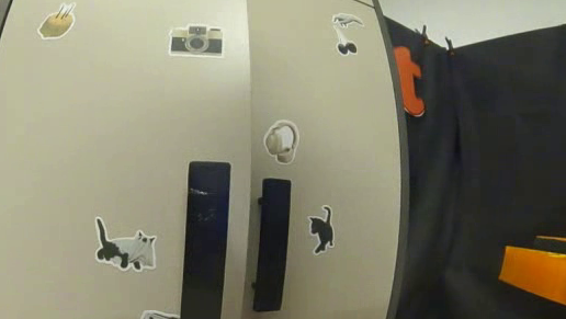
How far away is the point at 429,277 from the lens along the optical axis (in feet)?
2.75

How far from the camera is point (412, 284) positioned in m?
0.81

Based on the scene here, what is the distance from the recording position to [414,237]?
819 millimetres

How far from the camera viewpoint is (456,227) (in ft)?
2.89

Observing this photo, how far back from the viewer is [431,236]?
0.84 m

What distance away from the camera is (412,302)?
0.81 metres

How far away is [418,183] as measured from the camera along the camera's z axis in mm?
840

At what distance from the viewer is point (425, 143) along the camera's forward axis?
86.4 cm

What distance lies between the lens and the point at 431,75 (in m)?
0.92
